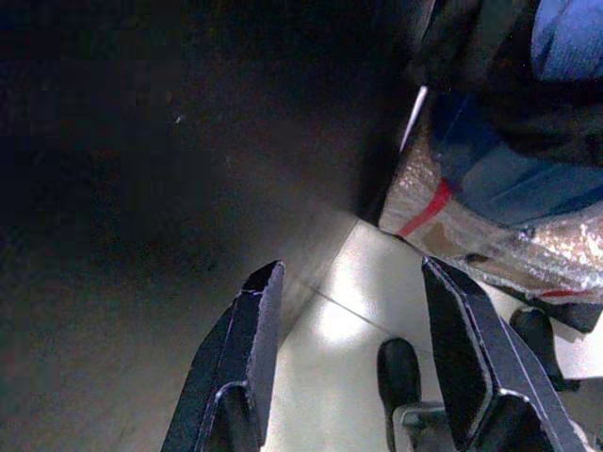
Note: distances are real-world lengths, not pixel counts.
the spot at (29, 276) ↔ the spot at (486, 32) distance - 6.7 inches
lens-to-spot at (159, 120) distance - 3.8 inches
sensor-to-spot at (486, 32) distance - 5.9 inches
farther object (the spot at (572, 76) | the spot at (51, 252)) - The spot at (572, 76)
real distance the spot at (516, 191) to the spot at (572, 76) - 10.2 inches
